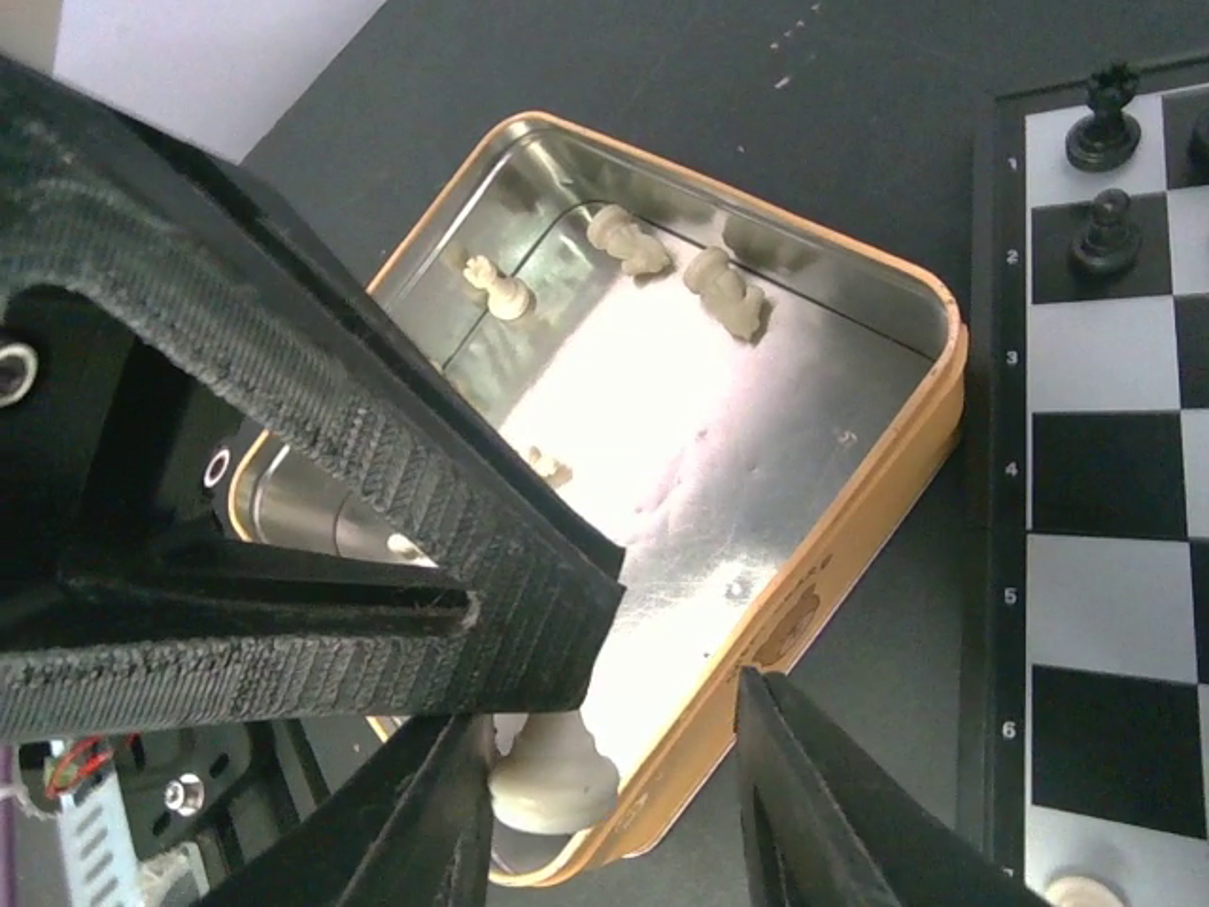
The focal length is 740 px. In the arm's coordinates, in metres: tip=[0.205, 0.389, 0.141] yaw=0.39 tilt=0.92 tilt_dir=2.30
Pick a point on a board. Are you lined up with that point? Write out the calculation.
Board: at (1089, 382)
Spot straight below the gripper: (618, 712)
Error right in the image ~ 0.083 m
Error up in the image ~ 0.085 m
Image right, in the arm's axes = (cos(yaw), sin(yaw)) = (cos(0.39), sin(0.39)) = (0.925, 0.380)
Image up, in the arm's axes = (-sin(yaw), cos(yaw)) = (-0.380, 0.925)
Move = error right * image right + error up * image up = 0.083 * (0.925, 0.380) + 0.085 * (-0.380, 0.925) = (0.044, 0.110) m
Goal = tip + move = (0.205, 0.389) + (0.044, 0.110) = (0.249, 0.499) m
Length of the move = sqrt(0.044**2 + 0.110**2) = 0.118 m
Lined up (within 0.02 m)? 0.118 >= 0.02, so no
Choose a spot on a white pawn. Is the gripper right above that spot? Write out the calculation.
White pawn: at (510, 297)
Spot straight below the gripper: (618, 712)
Error right in the image ~ -0.097 m
Error up in the image ~ 0.166 m
Image right, in the arm's axes = (cos(yaw), sin(yaw)) = (cos(0.39), sin(0.39)) = (0.925, 0.380)
Image up, in the arm's axes = (-sin(yaw), cos(yaw)) = (-0.380, 0.925)
Move = error right * image right + error up * image up = -0.097 * (0.925, 0.380) + 0.166 * (-0.380, 0.925) = (-0.153, 0.117) m
Goal = tip + move = (0.205, 0.389) + (-0.153, 0.117) = (0.052, 0.506) m
Length of the move = sqrt((-0.153)**2 + 0.117**2) = 0.193 m
Lined up (within 0.02 m)? 0.193 >= 0.02, so no
